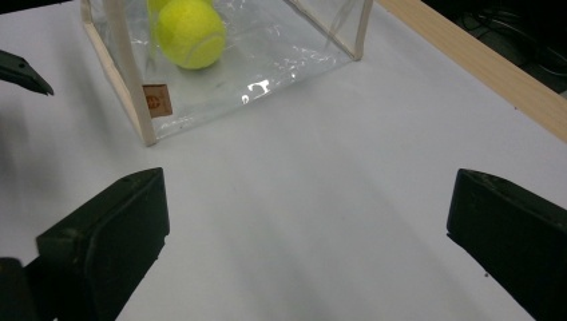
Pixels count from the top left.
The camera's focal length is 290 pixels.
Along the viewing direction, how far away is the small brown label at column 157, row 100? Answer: Approximately 23.2 cm.
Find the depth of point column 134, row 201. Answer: 6.9 cm, roughly.
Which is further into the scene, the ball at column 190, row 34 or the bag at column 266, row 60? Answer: The more distant is the bag.
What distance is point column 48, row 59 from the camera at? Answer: Maybe 30.9 cm.
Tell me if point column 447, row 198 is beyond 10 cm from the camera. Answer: Yes
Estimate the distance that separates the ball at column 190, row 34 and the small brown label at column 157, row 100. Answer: Around 7.7 cm.
